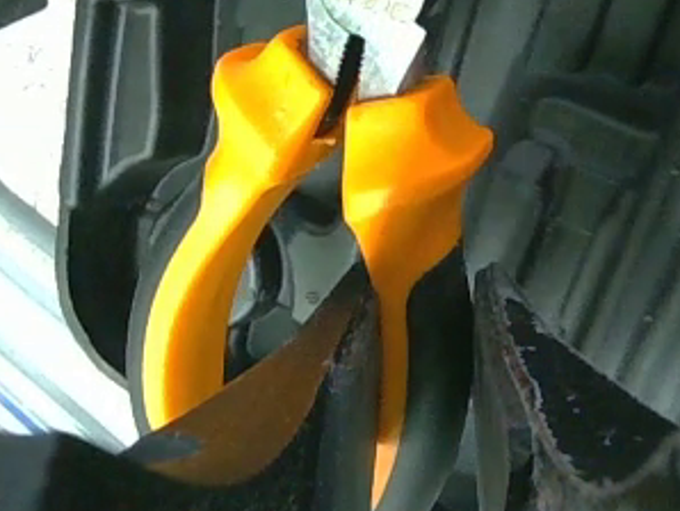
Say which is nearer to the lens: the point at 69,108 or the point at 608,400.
the point at 608,400
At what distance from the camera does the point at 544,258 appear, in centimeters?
approx. 17.8 centimetres
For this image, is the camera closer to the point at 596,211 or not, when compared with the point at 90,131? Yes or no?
yes
